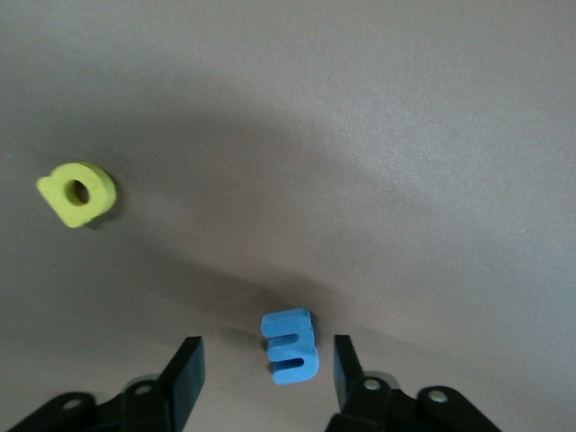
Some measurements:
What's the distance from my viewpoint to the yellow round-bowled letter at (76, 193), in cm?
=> 15.2 centimeters
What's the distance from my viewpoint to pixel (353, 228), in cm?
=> 16.1 centimeters
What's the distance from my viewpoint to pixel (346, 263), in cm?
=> 16.5 centimeters
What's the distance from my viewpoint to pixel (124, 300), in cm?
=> 16.6 centimeters
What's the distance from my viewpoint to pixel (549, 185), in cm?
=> 15.8 centimeters
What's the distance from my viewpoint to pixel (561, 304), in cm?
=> 17.3 centimeters
